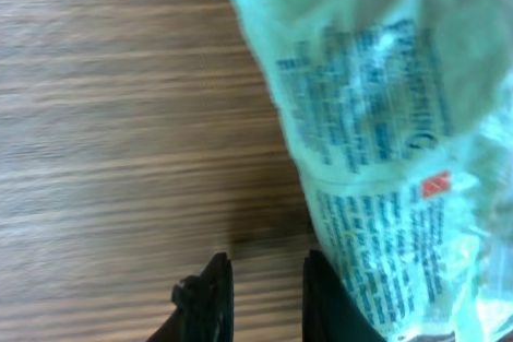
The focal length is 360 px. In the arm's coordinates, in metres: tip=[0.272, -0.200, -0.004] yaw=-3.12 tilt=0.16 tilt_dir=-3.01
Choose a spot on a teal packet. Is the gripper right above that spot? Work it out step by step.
Teal packet: pixel (438, 63)
Going straight down, the gripper lands at: (261, 245)
Offset right in the picture ~ 0.036 m
Offset up in the picture ~ 0.055 m
Picture right, in the arm's axes = (cos(yaw), sin(yaw)) = (cos(-3.12), sin(-3.12)) = (-1.000, -0.022)
Picture up, in the arm's axes = (-sin(yaw), cos(yaw)) = (0.022, -1.000)
Move = offset right * picture right + offset up * picture up = 0.036 * (-1.000, -0.022) + 0.055 * (0.022, -1.000) = (-0.035, -0.056) m
New position = tip + move = (0.272, -0.200) + (-0.035, -0.056) = (0.237, -0.256) m
Distance to move = sqrt((-0.035)**2 + (-0.056)**2) = 0.066 m
Lined up (within 0.02 m)? 0.066 >= 0.02, so no
